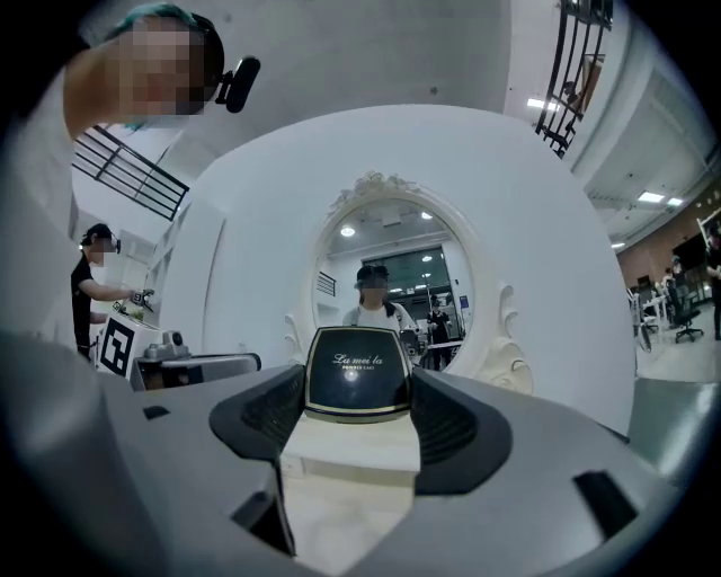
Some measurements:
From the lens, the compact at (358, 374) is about 0.089 meters away.
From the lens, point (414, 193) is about 0.464 meters away.
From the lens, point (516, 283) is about 0.329 meters away.
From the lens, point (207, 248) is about 0.816 meters away.
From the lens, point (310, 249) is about 0.538 meters away.
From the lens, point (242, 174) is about 1.099 meters away.
